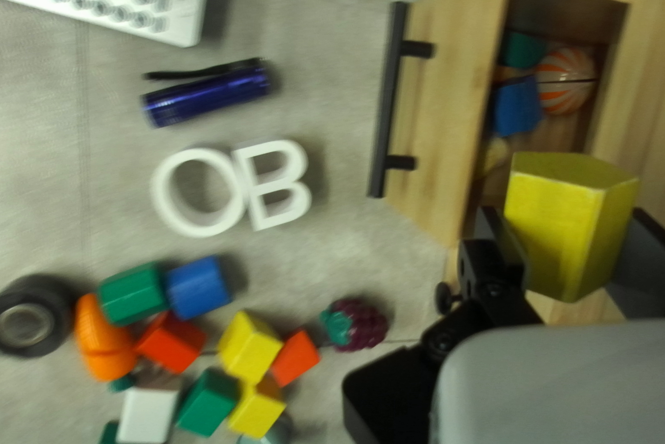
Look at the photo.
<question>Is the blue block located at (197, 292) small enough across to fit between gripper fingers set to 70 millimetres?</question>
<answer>yes</answer>
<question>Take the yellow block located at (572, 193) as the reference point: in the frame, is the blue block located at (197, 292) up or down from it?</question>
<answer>down</answer>
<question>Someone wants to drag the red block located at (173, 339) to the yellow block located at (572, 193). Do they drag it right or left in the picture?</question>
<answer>right</answer>
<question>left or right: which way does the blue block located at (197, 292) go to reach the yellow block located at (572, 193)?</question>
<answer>right</answer>
